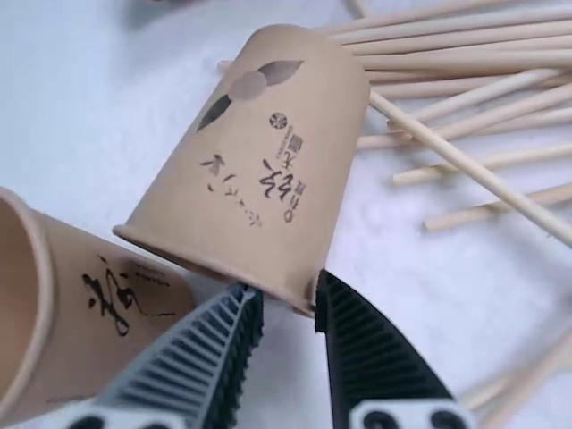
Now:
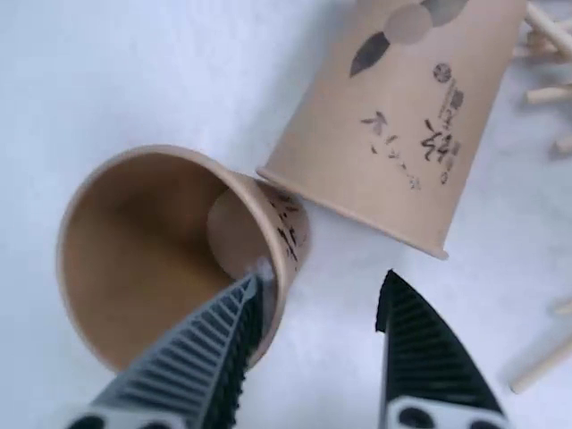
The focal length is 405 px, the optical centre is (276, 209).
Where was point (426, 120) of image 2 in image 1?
[264, 160]
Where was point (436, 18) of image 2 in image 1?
[271, 79]
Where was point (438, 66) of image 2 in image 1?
[274, 115]
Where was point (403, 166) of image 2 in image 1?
[241, 203]
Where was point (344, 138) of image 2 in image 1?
[186, 180]
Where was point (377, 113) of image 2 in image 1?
[215, 155]
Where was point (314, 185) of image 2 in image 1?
[152, 225]
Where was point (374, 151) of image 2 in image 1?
[210, 189]
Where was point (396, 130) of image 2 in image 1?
[233, 169]
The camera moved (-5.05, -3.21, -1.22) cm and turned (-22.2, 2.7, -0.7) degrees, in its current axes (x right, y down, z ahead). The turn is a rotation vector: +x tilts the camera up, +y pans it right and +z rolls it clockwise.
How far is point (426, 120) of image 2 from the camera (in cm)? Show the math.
Same point in image 1: (264, 160)
Lens distortion: small
Without the rotation = (264, 160) rotated by (22.2, -2.7, 0.7) degrees = (243, -17)
Shift in x = 243 - 426 = -183 px
Pixels from centre = 243 - 276 = -33 px
Depth = (focal length × move right - pixels from centre × move ahead) / shift = (405 × (-5.05) - (-33) × (-1.22)) / (-183) = (-2045.25 - 40.26) / (-183) = -2085.51 / (-183) = 11.4 cm
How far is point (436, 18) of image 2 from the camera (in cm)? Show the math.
Same point in image 1: (271, 79)
Lens distortion: small
Without the rotation = (271, 79) rotated by (22.2, -2.7, 0.7) degrees = (251, -132)
Shift in x = 251 - 436 = -185 px
Pixels from centre = 251 - 276 = -25 px
Depth = (focal length × move right - pixels from centre × move ahead) / shift = (405 × (-5.05) - (-25) × (-1.22)) / (-185) = (-2045.25 - 30.5) / (-185) = -2075.75 / (-185) = 11.2 cm
